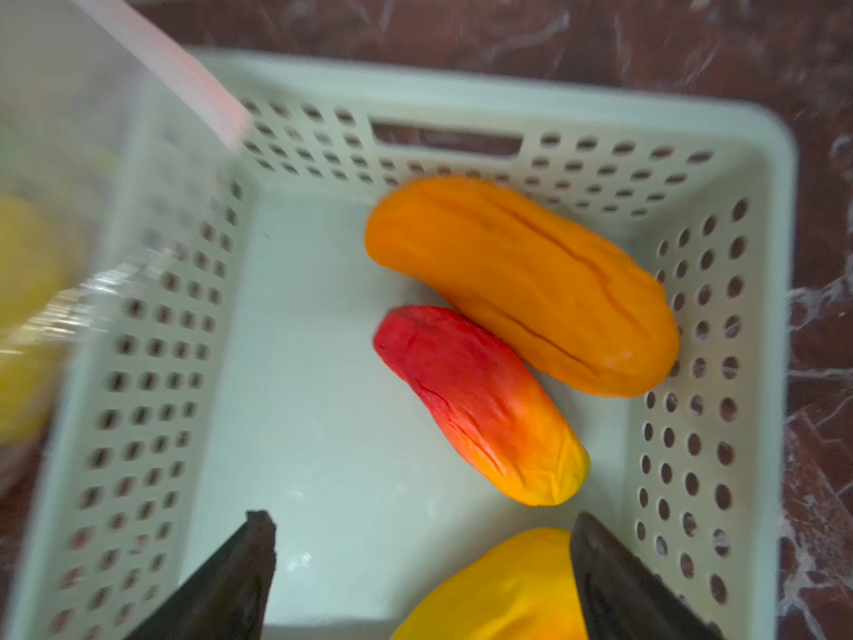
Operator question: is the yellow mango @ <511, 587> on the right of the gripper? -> yes
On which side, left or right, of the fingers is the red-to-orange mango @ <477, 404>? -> right
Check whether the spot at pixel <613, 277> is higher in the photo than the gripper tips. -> yes
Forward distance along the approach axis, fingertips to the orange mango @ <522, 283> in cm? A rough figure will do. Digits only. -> 8
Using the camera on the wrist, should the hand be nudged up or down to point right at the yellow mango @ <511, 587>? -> down
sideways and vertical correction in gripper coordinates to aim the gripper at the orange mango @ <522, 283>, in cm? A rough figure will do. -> 4 to the right, 3 up
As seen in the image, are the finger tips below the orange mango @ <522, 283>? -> yes
